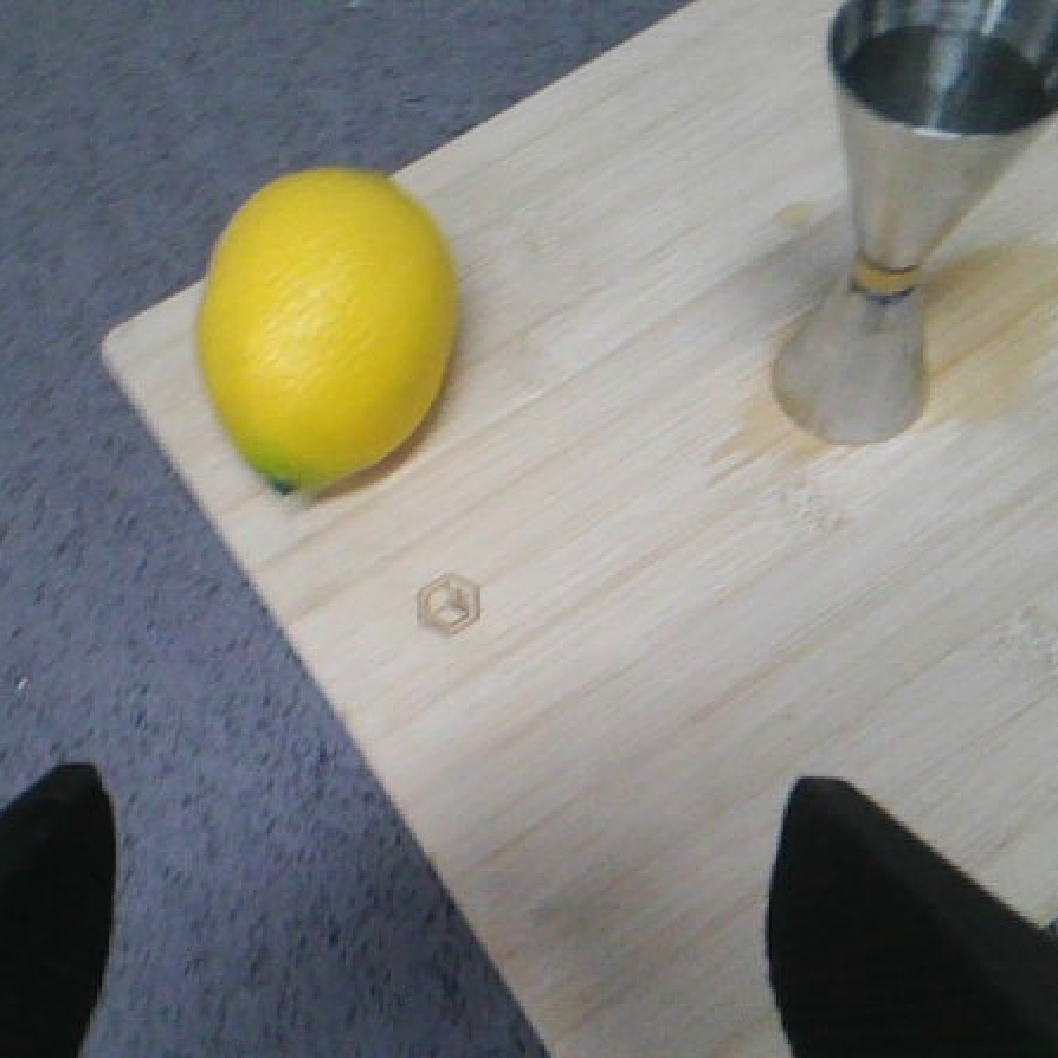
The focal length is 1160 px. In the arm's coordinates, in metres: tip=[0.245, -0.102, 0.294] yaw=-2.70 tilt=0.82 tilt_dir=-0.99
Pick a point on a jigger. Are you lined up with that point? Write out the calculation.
Jigger: at (947, 84)
Spot straight below the gripper: (524, 992)
Error right in the image ≈ 0.092 m
Error up in the image ≈ 0.166 m
Image right, in the arm's axes = (cos(yaw), sin(yaw)) = (cos(-2.70), sin(-2.70)) = (-0.904, -0.427)
Image up, in the arm's axes = (-sin(yaw), cos(yaw)) = (0.427, -0.904)
Move = error right * image right + error up * image up = 0.092 * (-0.904, -0.427) + 0.166 * (0.427, -0.904) = (-0.012, -0.189) m
Target = tip + move = (0.245, -0.102) + (-0.012, -0.189) = (0.233, -0.291) m
Length of the move = sqrt((-0.012)^2 + (-0.189)^2) = 0.189 m
Lined up (within 0.02 m)? 0.189 >= 0.02, so no
